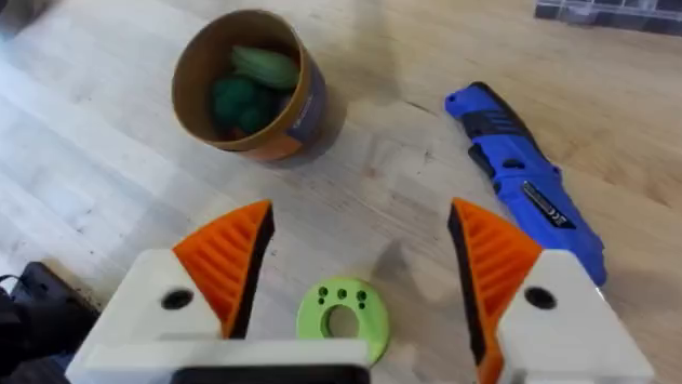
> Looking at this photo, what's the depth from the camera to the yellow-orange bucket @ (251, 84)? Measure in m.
0.409 m
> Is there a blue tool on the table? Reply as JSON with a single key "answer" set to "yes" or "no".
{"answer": "yes"}
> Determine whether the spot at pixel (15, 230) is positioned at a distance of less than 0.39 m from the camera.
no
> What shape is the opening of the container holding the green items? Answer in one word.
Round
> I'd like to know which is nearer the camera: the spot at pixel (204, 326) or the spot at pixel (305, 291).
the spot at pixel (204, 326)
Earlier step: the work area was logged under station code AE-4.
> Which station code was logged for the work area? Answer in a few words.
Station code AE-4
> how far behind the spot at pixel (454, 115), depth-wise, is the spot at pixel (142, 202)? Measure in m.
0.117 m
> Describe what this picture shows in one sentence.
A gripper with orange-padded fingers is over a wooden table that holds a round container of green toy-like items, a blue utility knife and a flat green ring-shaped piece.
